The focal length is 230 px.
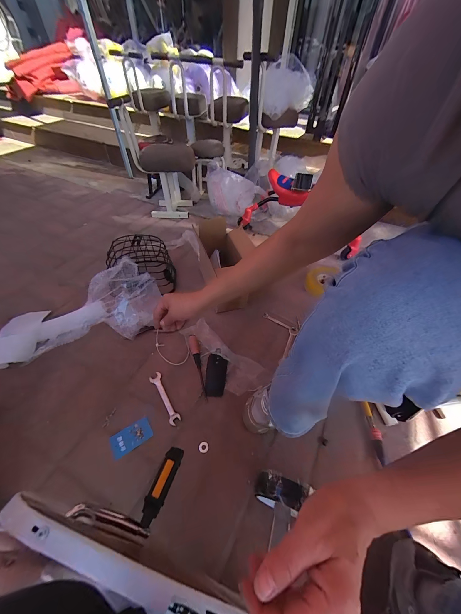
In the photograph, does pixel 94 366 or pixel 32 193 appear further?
pixel 32 193

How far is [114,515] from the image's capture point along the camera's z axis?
324 mm

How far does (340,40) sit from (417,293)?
1.40 m

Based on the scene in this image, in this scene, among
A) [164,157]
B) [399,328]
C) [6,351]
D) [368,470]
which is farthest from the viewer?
[164,157]

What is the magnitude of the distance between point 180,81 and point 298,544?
1.96 m

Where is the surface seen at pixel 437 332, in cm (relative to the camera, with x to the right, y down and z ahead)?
(13.1, 1.6, 14.7)

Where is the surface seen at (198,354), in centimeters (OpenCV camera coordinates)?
(-9.4, 14.2, 68.9)

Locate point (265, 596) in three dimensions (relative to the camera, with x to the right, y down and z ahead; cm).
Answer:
(2.5, 20.5, 16.4)

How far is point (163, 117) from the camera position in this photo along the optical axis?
1523mm

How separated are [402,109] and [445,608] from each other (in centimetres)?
56.6

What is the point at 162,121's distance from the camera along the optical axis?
1462 millimetres

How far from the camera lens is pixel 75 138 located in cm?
187.1

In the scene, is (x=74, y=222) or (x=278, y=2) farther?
(x=278, y=2)

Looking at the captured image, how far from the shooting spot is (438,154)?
15.6 centimetres

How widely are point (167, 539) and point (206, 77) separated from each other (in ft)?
6.52

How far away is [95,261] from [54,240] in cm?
27.0

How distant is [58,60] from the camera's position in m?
1.72

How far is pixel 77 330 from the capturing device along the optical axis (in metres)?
0.72

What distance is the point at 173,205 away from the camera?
1.31 m

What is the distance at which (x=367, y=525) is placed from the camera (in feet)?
0.64

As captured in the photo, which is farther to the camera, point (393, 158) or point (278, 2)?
point (278, 2)

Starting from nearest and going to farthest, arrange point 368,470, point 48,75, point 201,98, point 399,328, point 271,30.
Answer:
point 399,328, point 368,470, point 201,98, point 271,30, point 48,75

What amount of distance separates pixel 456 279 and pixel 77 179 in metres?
2.11
